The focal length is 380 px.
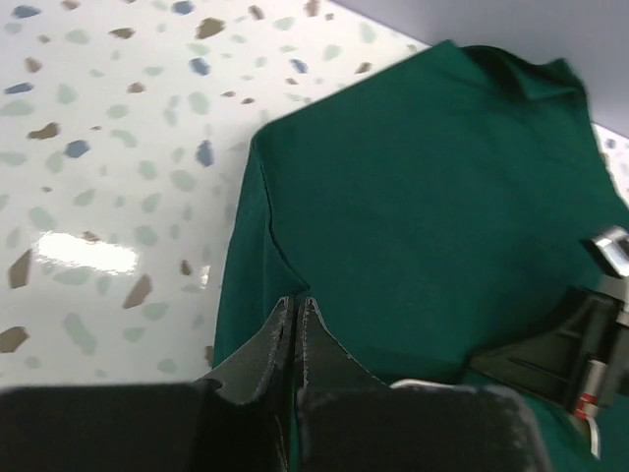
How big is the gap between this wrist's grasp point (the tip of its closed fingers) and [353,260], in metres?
0.189

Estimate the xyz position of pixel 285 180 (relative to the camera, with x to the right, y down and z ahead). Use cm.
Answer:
(-3.0, -4.9, 32.1)

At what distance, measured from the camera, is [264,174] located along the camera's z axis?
312mm

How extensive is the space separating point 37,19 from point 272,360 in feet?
1.067

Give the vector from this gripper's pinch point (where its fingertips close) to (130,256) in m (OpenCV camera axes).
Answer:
(-0.129, -0.012, 0.127)

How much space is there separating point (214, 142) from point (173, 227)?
7.6 cm

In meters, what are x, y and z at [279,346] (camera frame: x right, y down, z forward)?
(-0.010, 0.027, 0.095)

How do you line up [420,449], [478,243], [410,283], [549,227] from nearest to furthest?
[420,449] < [410,283] < [478,243] < [549,227]

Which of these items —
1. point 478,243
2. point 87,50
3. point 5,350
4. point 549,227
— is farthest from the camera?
point 549,227

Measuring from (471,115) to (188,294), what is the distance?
0.326 meters

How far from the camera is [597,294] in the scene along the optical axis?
0.316 m

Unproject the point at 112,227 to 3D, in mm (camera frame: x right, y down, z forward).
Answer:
(-150, -8, 273)

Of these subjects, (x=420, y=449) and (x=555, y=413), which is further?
(x=555, y=413)

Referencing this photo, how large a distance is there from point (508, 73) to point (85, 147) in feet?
1.298

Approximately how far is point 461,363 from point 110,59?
1.285 feet

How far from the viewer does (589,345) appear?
0.311 m

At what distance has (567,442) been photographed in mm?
349

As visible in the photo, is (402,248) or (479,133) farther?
(479,133)

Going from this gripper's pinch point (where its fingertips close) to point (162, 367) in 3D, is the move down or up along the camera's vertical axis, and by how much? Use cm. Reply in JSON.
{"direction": "down", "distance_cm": 6.8}

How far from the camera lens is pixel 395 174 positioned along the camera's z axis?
357mm

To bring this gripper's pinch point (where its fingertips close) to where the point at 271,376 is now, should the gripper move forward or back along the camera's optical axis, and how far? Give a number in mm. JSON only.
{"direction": "back", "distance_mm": 71}

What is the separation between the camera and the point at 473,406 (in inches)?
1.27

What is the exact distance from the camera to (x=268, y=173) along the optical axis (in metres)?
0.315

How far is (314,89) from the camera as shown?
34.3 cm

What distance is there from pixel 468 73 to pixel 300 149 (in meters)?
0.205

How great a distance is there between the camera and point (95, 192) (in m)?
0.272
